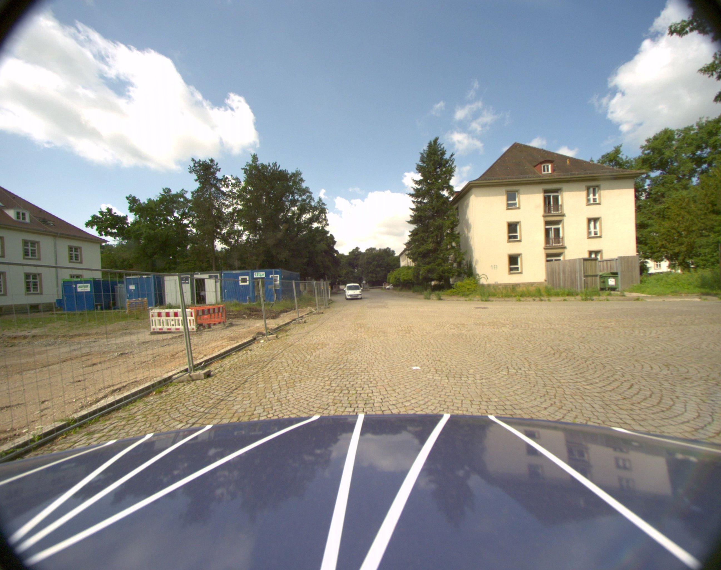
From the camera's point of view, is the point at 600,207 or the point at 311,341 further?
the point at 600,207

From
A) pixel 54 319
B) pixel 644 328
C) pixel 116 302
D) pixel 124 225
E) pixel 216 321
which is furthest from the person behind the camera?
pixel 124 225

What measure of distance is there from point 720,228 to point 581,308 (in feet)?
62.9

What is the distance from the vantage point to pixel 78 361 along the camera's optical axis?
820 centimetres

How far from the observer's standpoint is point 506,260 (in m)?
27.5

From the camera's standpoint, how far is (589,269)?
1771 centimetres

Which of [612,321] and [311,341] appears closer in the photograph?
[311,341]

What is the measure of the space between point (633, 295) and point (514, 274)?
11322mm

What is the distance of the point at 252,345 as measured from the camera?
26.1 feet

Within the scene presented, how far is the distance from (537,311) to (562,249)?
2047 cm

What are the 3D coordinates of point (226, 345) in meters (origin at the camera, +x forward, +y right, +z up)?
(9.03, -4.85, -2.07)

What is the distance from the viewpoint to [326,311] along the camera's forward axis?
1759 cm

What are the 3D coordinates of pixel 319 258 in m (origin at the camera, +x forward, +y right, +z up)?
(56.54, -9.45, 6.43)

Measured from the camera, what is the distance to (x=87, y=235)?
34.6 metres

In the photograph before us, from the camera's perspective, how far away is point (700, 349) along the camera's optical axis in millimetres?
5408

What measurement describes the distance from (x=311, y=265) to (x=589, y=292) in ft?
191

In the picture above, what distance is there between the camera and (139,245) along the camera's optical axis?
189 feet

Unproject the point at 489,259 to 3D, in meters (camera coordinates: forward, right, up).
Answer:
(27.55, 13.89, 3.09)

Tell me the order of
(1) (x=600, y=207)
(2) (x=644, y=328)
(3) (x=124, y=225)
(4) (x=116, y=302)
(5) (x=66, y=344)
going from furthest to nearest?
(3) (x=124, y=225)
(1) (x=600, y=207)
(4) (x=116, y=302)
(5) (x=66, y=344)
(2) (x=644, y=328)

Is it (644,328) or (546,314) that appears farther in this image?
(546,314)

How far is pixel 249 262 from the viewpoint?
129 feet

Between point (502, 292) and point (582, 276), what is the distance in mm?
5121

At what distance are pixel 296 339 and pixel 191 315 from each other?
19.1 feet
